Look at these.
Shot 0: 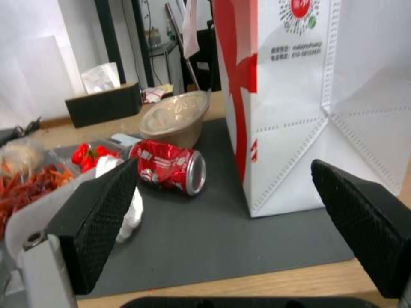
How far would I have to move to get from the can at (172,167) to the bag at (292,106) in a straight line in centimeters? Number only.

19.2

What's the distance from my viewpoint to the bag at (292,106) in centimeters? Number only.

22.9

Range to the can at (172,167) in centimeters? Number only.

33.5

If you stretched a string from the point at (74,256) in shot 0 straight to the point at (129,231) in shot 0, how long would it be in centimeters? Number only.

24.1

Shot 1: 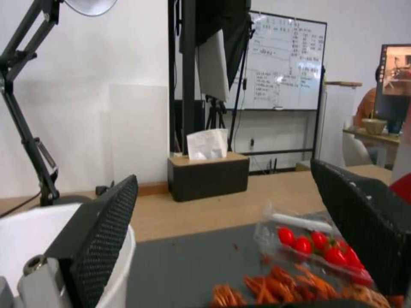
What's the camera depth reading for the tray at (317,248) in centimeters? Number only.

37.2

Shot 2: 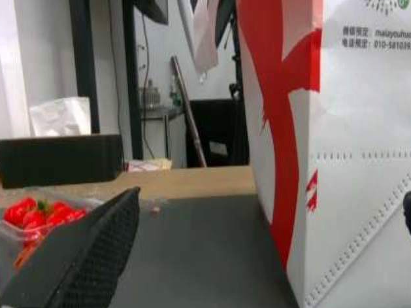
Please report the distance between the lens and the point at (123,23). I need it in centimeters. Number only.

130.7

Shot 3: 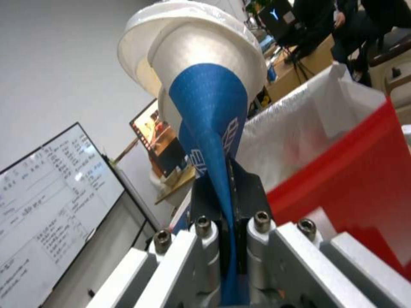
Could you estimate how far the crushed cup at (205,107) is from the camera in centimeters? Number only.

11.6

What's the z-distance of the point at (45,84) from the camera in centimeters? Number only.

241.9

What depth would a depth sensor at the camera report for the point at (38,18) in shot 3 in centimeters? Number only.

261.7

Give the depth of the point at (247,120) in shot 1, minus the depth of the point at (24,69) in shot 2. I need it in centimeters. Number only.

202.2

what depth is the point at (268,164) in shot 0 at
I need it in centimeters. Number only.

25.2

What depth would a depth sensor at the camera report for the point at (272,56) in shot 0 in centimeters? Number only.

21.3

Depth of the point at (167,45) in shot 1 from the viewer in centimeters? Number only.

58.3

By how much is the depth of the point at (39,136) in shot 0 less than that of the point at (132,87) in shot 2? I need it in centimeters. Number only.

65.8

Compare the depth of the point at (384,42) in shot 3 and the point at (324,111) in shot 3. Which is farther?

point at (384,42) in shot 3

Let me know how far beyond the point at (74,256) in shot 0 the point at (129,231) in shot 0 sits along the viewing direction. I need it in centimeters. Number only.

22.5

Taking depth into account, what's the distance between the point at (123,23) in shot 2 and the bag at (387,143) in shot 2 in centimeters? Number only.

124.3

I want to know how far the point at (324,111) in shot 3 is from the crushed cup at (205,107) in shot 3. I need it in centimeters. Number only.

34.3

